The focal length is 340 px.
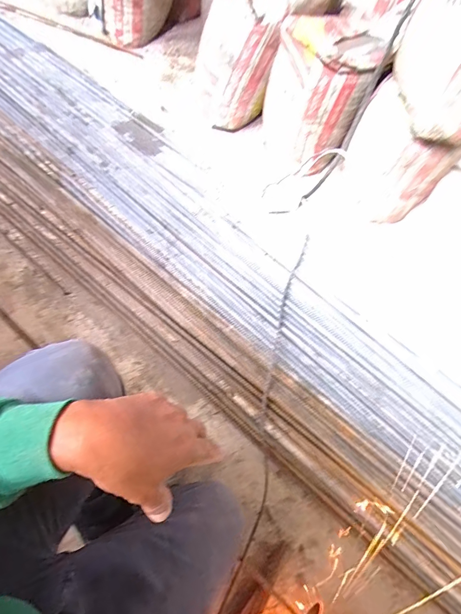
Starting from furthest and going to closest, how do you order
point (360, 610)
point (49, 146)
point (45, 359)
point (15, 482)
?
1. point (49, 146)
2. point (360, 610)
3. point (45, 359)
4. point (15, 482)

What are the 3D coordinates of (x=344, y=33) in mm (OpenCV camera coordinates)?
(326, -787, 963)

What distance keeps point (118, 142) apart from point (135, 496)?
1114mm

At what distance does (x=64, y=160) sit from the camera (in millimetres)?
1062

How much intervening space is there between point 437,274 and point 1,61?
145.0 centimetres

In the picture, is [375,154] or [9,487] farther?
[375,154]

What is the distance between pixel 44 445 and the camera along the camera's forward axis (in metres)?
0.23

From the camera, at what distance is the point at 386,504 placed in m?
0.66

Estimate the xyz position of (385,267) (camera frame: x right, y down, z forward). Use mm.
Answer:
(453, -115, 983)

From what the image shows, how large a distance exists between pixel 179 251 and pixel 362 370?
0.56 meters

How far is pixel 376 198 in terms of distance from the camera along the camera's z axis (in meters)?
0.99

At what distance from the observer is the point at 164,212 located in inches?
37.56

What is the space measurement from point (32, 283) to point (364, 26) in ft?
4.00

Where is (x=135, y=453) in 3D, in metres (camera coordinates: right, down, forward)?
(-0.072, 0.110, 0.252)

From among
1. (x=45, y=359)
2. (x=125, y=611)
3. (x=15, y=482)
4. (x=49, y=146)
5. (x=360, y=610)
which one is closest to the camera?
(x=15, y=482)

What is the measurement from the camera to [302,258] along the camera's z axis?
0.91 meters

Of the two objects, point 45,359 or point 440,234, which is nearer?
point 45,359

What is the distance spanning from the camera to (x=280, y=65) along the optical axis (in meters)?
1.01

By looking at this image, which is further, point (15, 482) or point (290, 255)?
point (290, 255)

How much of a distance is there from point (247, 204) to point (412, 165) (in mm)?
452

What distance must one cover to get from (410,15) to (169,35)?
1127 mm

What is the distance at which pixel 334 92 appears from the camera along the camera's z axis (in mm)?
926

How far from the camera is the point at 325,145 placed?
1049 mm
